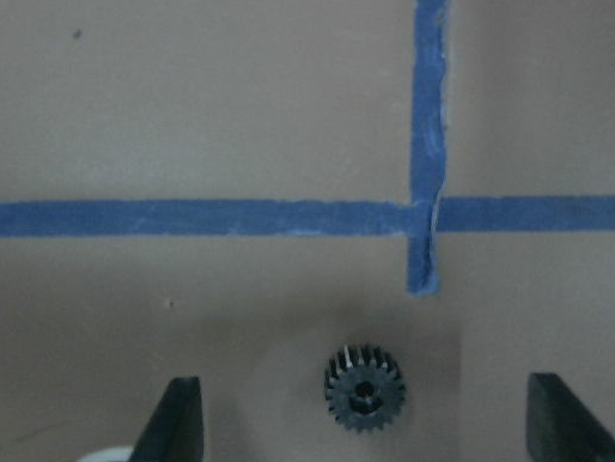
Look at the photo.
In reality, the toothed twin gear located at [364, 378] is 1in wide.
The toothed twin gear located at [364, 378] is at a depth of 6in.
